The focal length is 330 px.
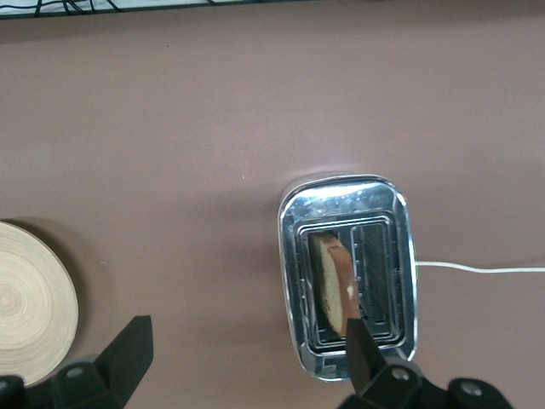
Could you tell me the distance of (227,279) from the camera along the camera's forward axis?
58.2cm

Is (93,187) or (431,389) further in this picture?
(93,187)

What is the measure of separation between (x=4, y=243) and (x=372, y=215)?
60.4 cm

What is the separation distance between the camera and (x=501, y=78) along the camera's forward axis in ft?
1.765

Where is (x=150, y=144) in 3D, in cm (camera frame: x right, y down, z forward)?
(-21.2, -10.5, 56.1)

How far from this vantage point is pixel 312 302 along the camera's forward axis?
0.395 meters

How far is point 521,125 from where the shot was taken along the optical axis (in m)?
0.545

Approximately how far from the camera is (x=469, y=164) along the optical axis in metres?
0.553

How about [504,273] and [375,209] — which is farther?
[504,273]

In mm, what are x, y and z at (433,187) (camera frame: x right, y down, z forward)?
(271, -31, 559)

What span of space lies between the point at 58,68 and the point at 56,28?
6.4cm

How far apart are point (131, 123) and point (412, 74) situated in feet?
1.569

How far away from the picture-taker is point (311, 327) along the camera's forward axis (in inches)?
15.70

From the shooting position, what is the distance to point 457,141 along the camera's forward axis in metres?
0.550

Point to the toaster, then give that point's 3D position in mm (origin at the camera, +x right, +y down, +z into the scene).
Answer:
[294,281], at (23, 90, 392)

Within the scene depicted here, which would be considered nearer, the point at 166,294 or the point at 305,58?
the point at 305,58

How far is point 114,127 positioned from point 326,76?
0.369 metres

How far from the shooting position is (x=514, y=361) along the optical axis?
0.585m
